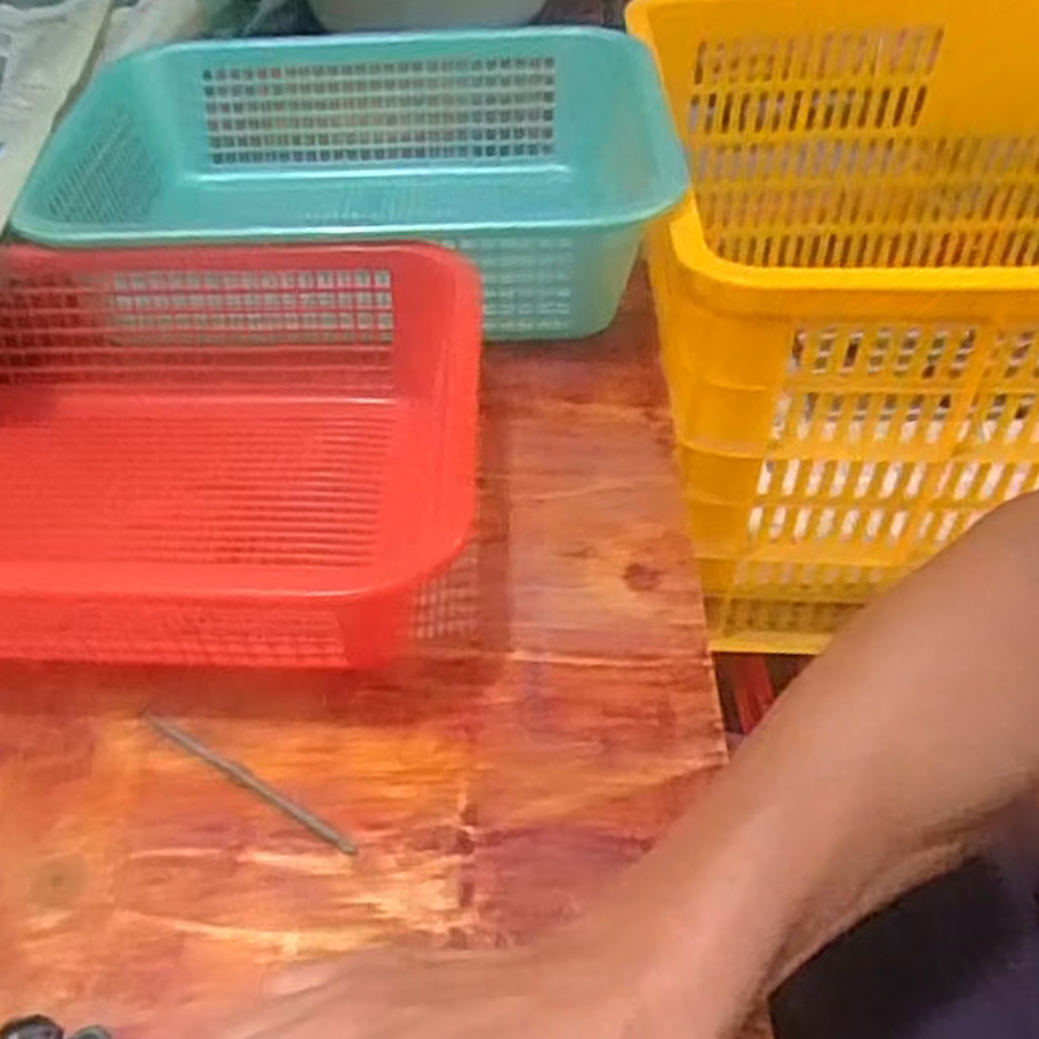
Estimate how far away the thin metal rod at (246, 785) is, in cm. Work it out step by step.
Edges: (145, 716), (358, 851)
Actual size ≈ 10.2 cm
Apparent size = √((358 - 145)² + (851 - 716)²) = 252 px
Focal length ≈ 1010 px
Distance = focal length × actual size / apparent size = 1010 × 10.2 / 252 = 40.9 cm
